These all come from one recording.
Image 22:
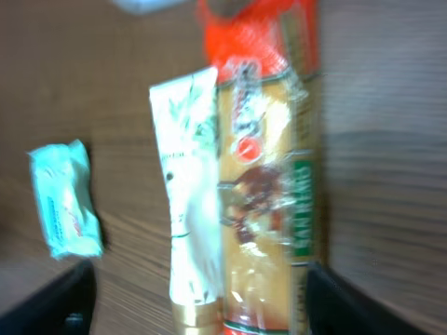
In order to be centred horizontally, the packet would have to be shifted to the right.
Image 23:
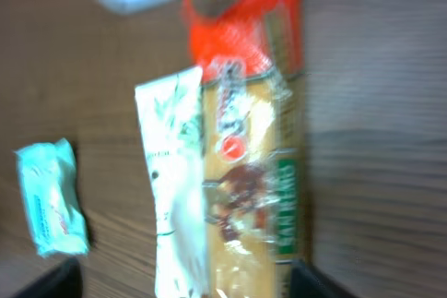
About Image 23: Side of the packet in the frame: left.
